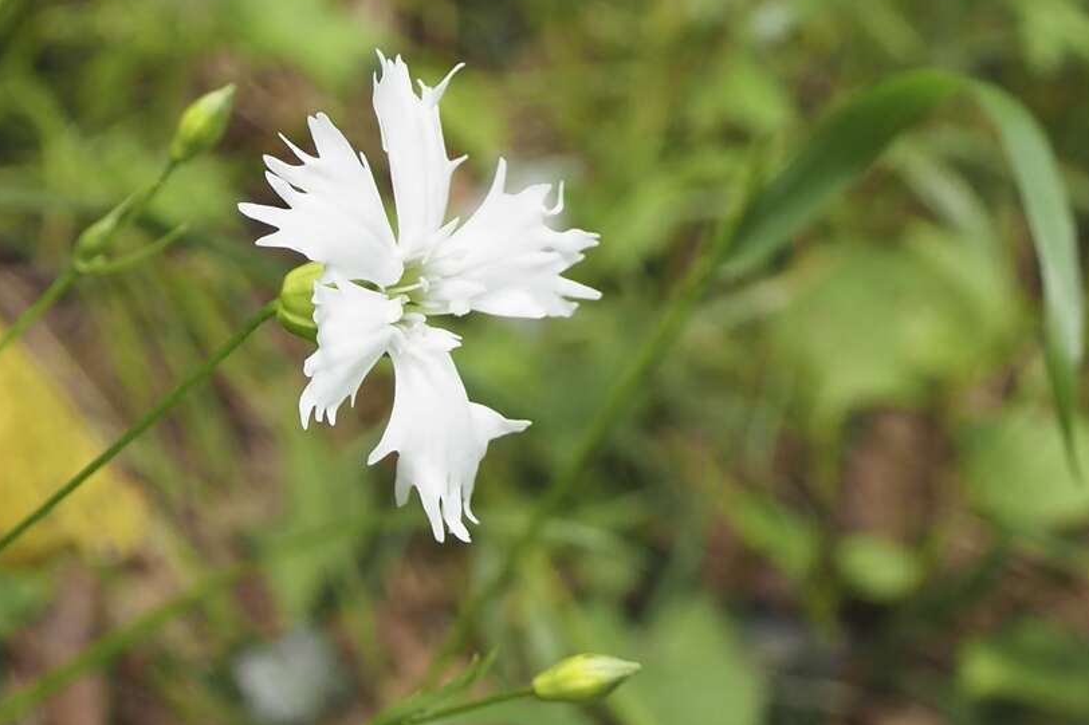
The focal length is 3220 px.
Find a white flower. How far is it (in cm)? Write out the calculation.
Location: (415, 282)
Endpoints: (381, 56), (464, 535)
Size in the image = √((464 − 381)² + (535 − 56)²) = 486 px
Real size ≈ 3.3 cm
Depth = focal length × real size ÷ size in the image = 3220 × 3.3 ÷ 486 = 21.9 cm
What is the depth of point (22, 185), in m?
0.430
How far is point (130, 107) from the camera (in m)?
0.450
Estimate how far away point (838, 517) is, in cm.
47.1
